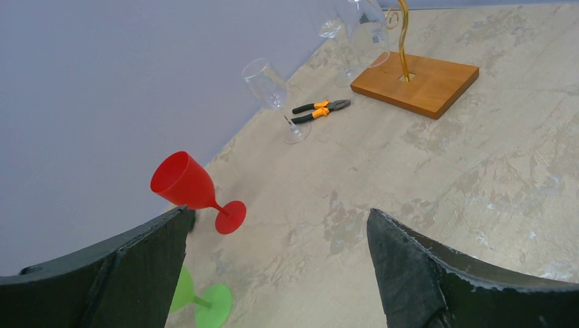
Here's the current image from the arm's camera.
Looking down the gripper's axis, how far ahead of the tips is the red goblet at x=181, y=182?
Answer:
20.6 centimetres
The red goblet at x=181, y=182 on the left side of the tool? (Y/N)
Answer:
Y
